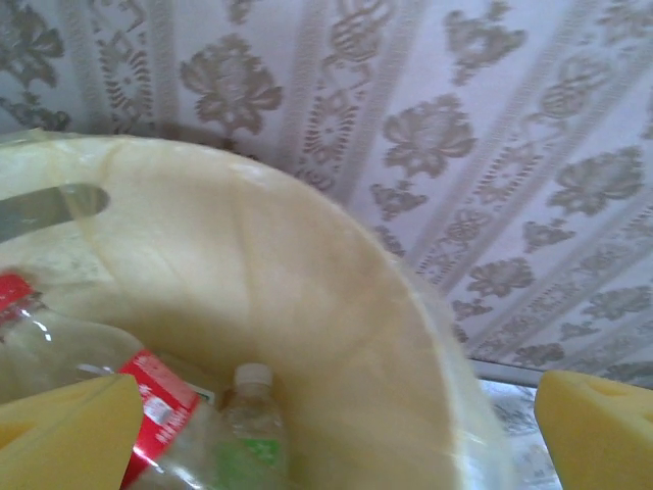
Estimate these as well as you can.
1. If I tell the robot to shift its gripper leftward in the camera frame, will that help it reach the red-labelled bottle @ (154, 409)?
A. yes
B. no
A
2. If they were exactly equal in size, which would fill less of the frame: the green-labelled bottle @ (250, 419) or the red-labelled bottle @ (154, 409)?
A. the green-labelled bottle
B. the red-labelled bottle
A
3. From the camera's view, to sweep the red-labelled bottle @ (154, 409) away from the gripper, do you sweep to the right?
A. yes
B. no
B
4. Suppose someone stood far beyond both objects, looking straight back toward the camera. Which would be nearer to them, the green-labelled bottle @ (250, 419) or the red-labelled bottle @ (154, 409)?
A. the red-labelled bottle
B. the green-labelled bottle
B
